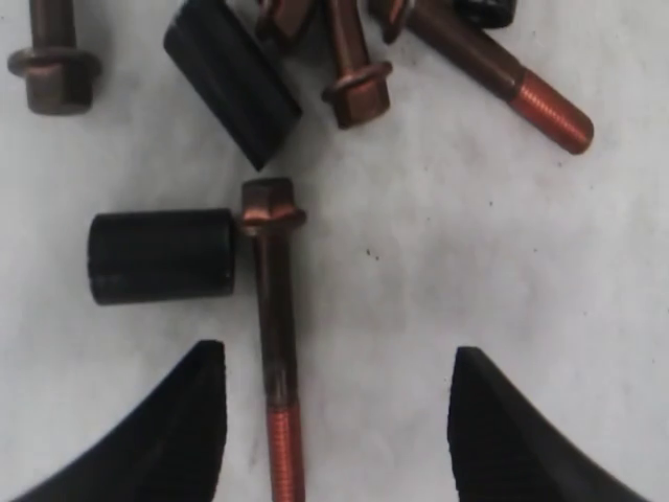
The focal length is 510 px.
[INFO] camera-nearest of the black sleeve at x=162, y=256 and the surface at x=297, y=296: the black sleeve at x=162, y=256
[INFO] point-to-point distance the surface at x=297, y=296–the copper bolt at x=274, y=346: 1.5 cm
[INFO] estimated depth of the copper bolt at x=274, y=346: 13.2 cm
